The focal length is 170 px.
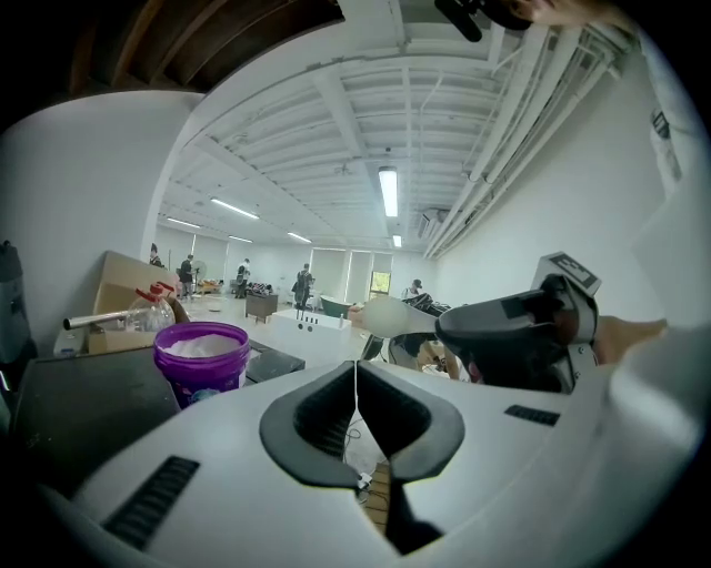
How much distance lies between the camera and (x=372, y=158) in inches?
60.70

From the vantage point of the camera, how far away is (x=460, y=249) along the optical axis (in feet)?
10.134

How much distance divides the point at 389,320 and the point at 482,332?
8.2 cm

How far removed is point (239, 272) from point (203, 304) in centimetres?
154.1

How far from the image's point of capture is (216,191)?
258.3 centimetres

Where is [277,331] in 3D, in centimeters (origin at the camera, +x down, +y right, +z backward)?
(102.8, -149.7, -302.4)

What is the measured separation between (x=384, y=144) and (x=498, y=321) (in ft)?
6.750

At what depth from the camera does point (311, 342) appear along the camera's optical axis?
280.9cm

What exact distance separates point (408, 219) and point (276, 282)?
419.6 centimetres

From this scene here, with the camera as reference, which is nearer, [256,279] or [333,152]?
[333,152]

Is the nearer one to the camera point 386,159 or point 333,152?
point 386,159

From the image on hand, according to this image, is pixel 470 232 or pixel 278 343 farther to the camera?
pixel 278 343

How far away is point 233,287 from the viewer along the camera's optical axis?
4447mm

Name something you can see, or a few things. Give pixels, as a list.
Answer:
- tub (201,358)

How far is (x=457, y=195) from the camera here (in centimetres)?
217.7

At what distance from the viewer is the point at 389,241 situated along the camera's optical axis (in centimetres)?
447.0

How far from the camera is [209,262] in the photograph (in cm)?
396.9

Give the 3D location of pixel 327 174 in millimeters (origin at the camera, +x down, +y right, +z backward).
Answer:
(-1536, -394, -2225)
